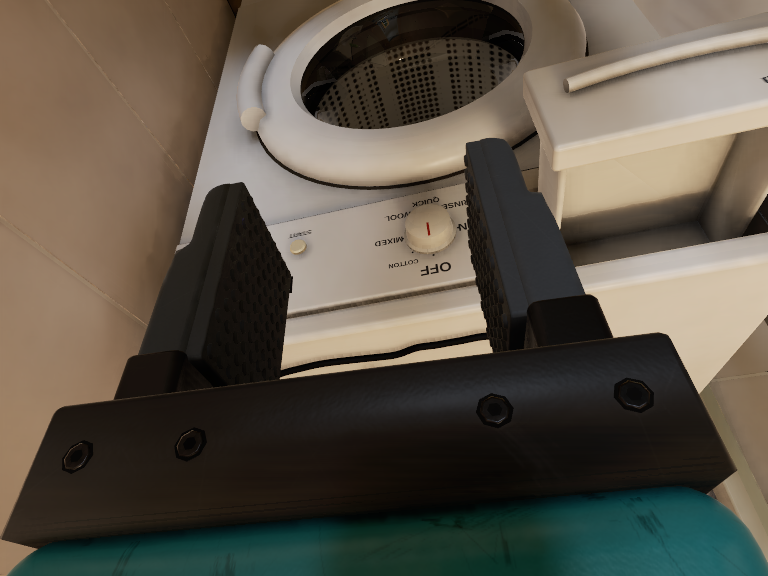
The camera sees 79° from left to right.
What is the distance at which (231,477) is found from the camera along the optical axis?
0.063 meters

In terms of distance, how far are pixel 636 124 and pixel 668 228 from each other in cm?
23.8

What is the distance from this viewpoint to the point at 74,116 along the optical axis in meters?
0.490

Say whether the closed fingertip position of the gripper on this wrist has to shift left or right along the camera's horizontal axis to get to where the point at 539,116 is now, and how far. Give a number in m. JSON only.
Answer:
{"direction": "right", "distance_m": 0.115}

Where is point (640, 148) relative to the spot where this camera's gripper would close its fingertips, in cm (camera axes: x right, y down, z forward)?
(17.5, -7.3, 17.8)

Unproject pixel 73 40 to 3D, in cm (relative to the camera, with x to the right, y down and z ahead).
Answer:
(-33.9, -27.0, 50.9)

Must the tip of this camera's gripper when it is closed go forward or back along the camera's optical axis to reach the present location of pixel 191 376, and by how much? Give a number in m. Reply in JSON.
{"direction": "back", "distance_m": 0.043}

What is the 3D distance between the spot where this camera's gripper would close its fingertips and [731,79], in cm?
30.9

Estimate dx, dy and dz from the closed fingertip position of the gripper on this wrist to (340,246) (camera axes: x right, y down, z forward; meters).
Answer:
(-0.040, -0.023, 0.348)

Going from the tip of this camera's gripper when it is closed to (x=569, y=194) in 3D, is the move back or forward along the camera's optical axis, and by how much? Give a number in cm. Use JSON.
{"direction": "forward", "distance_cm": 31.4}

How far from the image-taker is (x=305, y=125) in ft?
1.838

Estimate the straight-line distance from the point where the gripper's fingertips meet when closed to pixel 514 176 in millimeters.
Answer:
44

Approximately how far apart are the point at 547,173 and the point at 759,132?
165 mm

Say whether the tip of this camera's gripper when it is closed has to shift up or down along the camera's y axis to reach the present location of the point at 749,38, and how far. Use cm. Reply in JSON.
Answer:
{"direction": "up", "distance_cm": 14.5}

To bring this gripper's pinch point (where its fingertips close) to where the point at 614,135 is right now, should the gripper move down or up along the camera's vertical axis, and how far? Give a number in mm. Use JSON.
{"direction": "up", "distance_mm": 78}

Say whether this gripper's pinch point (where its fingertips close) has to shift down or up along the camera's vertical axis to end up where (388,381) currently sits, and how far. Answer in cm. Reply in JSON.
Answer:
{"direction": "down", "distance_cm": 3.3}

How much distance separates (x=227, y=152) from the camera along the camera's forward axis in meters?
0.628

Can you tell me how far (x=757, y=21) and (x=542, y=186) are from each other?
17.8 centimetres

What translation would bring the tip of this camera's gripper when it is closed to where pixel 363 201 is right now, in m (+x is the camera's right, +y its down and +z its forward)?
(-0.018, -0.076, 0.385)

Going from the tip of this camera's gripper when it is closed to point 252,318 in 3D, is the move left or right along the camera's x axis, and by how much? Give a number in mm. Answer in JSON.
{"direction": "left", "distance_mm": 26}
